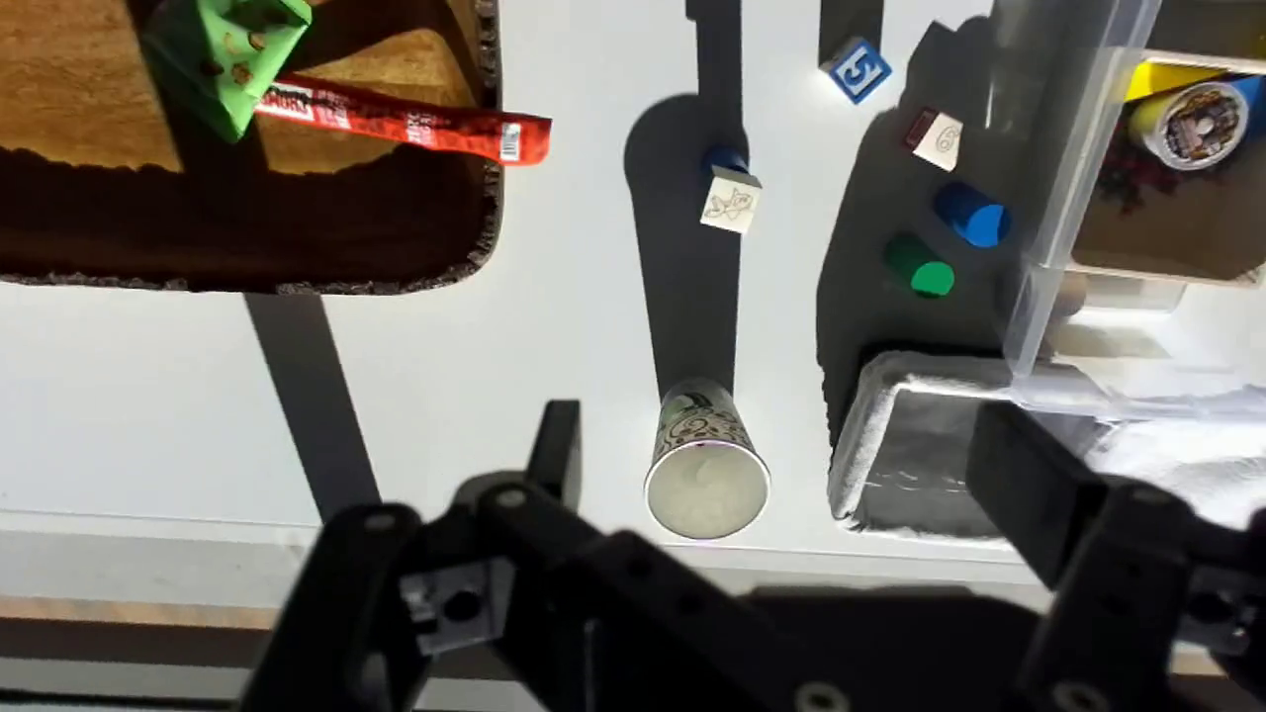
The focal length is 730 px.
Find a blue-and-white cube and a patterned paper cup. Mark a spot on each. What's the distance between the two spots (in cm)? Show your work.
Blue-and-white cube: at (858, 71), depth ≈ 45.7 cm
Patterned paper cup: at (706, 466), depth ≈ 51.4 cm
Difference in the image plane ≈ 27.2 cm
Depth difference = 51.4 - 45.7 = 5.7 cm
Total distance = √(difference in the image plane² + depth difference²) = √(27.2² + 5.7²) = 27.8 cm
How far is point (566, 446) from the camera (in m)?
0.134
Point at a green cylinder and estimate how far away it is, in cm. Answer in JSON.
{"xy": [921, 265], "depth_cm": 48.6}
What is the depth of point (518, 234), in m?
0.537
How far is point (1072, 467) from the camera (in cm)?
12.8
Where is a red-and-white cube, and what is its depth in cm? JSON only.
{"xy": [933, 138], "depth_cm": 47.5}
